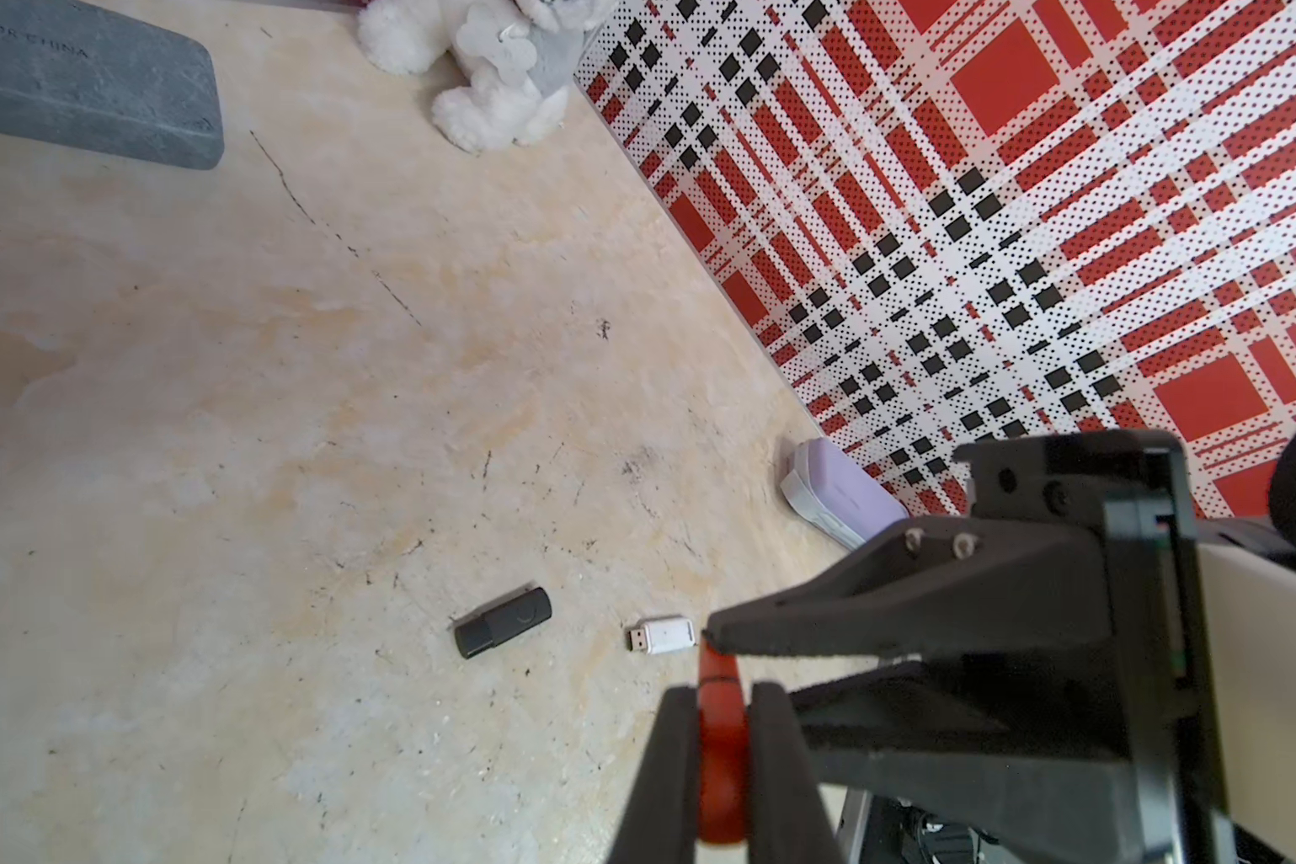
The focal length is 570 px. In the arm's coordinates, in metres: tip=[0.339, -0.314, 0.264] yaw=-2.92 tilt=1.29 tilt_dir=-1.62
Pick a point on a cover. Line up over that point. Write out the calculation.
Cover: pixel (724, 769)
Going straight down, the gripper lands at: (316, 841)
Offset right in the image ≈ -0.007 m, ignoring height (the point only appears right of the landing spot because of the viewpoint)
Offset up in the image ≈ -0.010 m, ignoring height (the point only appears above the landing spot because of the viewpoint)
Image right, in the arm's axes = (cos(yaw), sin(yaw)) = (cos(-2.92), sin(-2.92)) = (-0.976, -0.220)
Image up, in the arm's axes = (-sin(yaw), cos(yaw)) = (0.220, -0.976)
Move = offset right × image right + offset up × image up = -0.007 × (-0.976, -0.220) + (-0.010) × (0.220, -0.976) = (0.005, 0.011) m
Goal = tip + move = (0.339, -0.314) + (0.005, 0.011) = (0.344, -0.303) m
Distance to move = √(0.005² + 0.011²) = 0.012 m
Lined up to begin with (within 0.02 m)? 0.012 < 0.02, so yes
